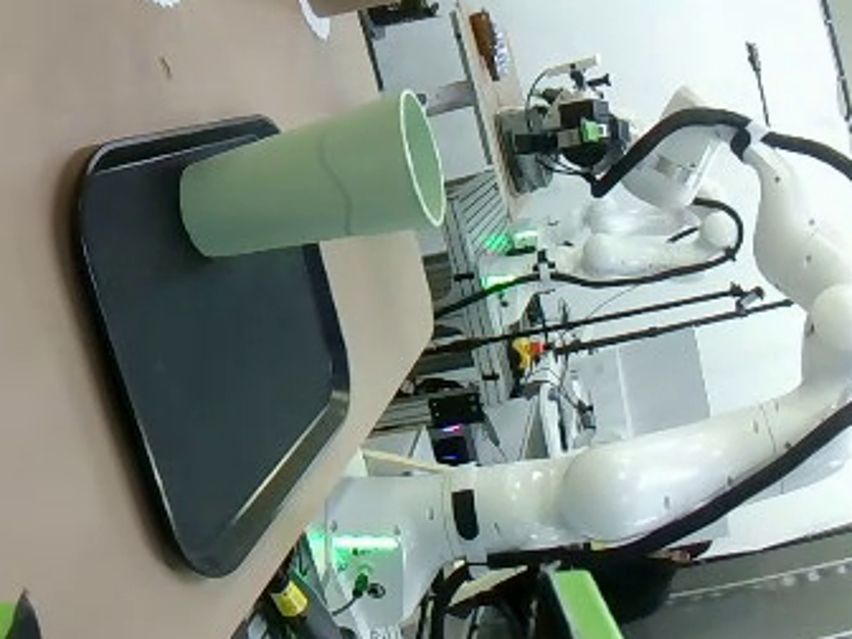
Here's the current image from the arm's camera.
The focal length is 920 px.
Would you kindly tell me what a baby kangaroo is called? A baby kangaroo is called a joey.
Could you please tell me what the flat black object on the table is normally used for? Carrying or serving items.
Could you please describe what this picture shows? A light green cup stands on a black tray on a brown table, with white robot arms and lab equipment in the background, all seen sideways.
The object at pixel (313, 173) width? 2.8 inches
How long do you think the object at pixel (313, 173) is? 6.7 inches
